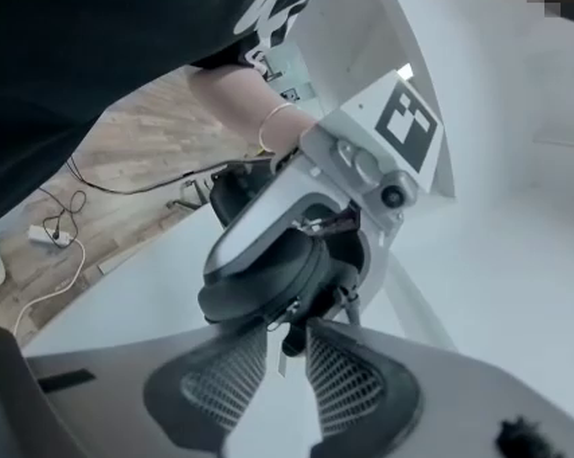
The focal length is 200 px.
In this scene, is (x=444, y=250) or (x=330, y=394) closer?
(x=330, y=394)

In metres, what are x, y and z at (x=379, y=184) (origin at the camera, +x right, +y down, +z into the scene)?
(0.065, -0.031, 0.133)

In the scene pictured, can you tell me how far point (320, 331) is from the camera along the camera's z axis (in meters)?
0.091

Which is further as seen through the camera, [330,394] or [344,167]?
[344,167]

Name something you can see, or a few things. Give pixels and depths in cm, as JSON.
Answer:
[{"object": "case", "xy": [273, 262], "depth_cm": 11.1}]

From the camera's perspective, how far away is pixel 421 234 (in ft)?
4.184

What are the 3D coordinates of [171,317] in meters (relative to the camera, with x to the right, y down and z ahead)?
(-0.211, 0.165, 0.328)

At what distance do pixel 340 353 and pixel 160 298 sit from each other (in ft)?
1.189

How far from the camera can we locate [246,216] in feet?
0.360

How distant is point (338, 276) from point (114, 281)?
33.4 centimetres

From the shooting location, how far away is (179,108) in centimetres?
193.6

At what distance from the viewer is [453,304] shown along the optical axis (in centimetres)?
78.2

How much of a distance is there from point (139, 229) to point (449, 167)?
2.133 m

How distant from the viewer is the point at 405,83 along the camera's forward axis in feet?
0.389

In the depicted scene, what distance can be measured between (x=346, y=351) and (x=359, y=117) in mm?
127

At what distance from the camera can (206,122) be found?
2.423 m

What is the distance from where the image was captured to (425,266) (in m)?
1.072

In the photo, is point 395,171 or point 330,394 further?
point 395,171
